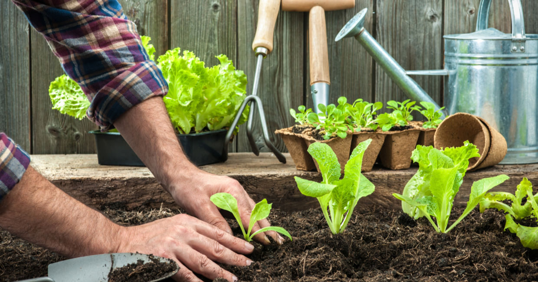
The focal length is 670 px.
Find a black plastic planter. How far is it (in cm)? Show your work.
Pixel: (189, 143)
Opposite edges: (96, 149), (222, 147)
Span in pixels = sqrt((222 - 96)**2 + (149 - 147)**2) = 126 px
Actual span ~ 22.0 cm
Distance = focal length * actual span / span in pixels = 670 * 22.0 / 126 = 117.0 cm
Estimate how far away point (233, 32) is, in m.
1.345
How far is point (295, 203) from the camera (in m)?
1.069
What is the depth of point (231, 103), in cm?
121.0
